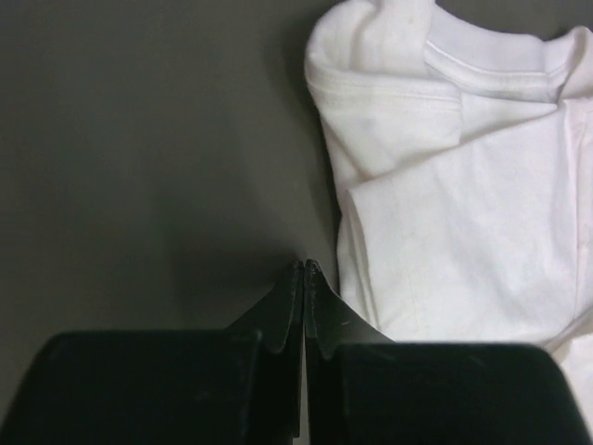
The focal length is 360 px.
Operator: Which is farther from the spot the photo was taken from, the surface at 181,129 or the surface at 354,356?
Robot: The surface at 181,129, it's more distant.
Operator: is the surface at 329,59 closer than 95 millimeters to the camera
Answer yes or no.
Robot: no
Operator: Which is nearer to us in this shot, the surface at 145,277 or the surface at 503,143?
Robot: It's the surface at 145,277.
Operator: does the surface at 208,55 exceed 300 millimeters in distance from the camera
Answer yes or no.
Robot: no
